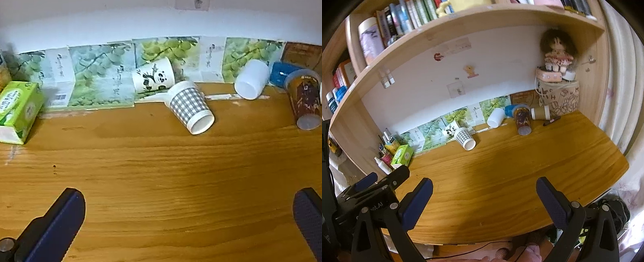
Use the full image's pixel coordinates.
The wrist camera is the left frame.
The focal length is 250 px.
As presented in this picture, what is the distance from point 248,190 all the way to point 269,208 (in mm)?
47

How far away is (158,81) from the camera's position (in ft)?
1.708

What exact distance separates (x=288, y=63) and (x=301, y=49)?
0.074 m

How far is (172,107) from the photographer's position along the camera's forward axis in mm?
467

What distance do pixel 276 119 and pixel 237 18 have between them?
0.784 feet

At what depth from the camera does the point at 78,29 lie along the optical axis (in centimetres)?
50.1

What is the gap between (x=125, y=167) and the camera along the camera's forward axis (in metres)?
0.424

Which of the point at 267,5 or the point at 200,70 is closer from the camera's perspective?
the point at 267,5

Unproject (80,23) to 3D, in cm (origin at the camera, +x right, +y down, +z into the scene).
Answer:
(-18.0, -22.9, 49.1)

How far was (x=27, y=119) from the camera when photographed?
1.525ft

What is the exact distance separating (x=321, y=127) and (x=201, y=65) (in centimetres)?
32.0

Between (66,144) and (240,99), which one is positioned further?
(240,99)

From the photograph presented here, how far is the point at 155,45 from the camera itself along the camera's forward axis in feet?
1.776

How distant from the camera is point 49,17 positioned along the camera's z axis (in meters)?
0.473

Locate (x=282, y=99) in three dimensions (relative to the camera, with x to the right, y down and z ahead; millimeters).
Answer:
(283, -72, 535)

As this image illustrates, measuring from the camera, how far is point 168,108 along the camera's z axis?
52.2 cm

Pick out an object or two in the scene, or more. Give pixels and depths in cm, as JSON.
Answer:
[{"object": "wooden desk", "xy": [186, 213], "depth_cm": 36.3}, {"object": "panda cup", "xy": [154, 80], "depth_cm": 52.0}, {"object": "checked cup", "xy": [190, 107], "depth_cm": 44.1}]

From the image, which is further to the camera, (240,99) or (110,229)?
(240,99)
